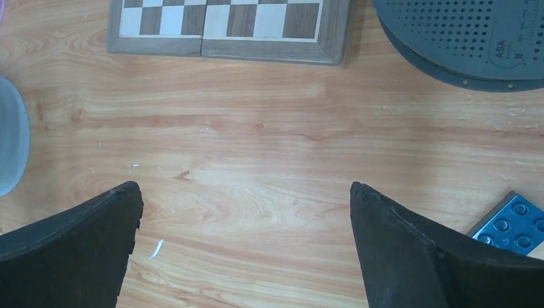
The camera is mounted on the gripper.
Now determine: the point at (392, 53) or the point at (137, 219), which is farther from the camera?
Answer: The point at (392, 53).
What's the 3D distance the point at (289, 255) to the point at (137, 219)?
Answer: 22 cm.
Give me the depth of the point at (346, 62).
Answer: 31 cm.
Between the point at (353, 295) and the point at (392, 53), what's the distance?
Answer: 22 cm.
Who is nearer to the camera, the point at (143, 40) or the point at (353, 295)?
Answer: The point at (353, 295).
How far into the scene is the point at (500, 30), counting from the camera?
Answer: 21 cm.
